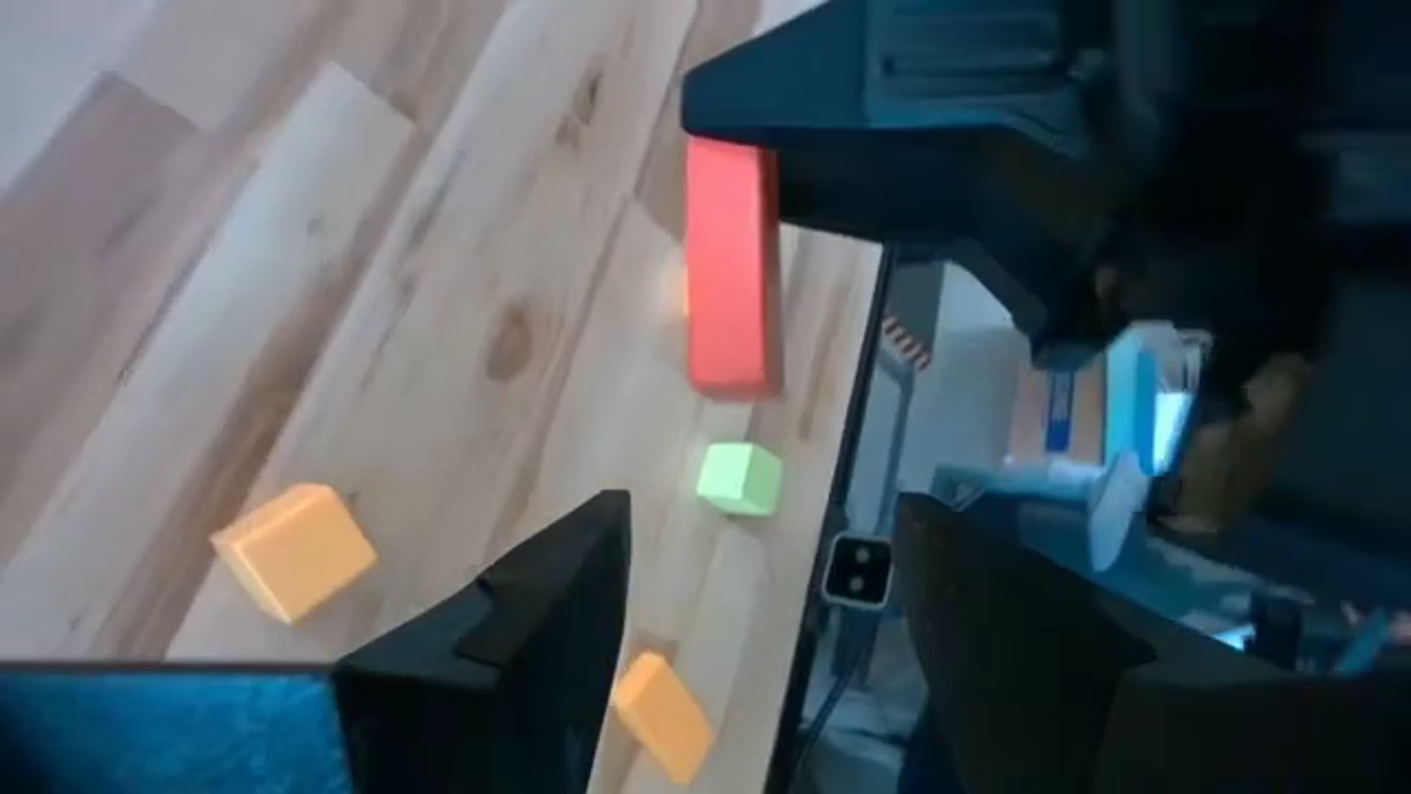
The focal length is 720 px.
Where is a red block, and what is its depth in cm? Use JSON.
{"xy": [733, 173], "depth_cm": 13.6}
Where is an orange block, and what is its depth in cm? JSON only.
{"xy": [296, 552], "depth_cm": 21.2}
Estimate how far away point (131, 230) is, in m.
0.210
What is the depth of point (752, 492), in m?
0.373
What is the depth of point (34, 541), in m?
0.191
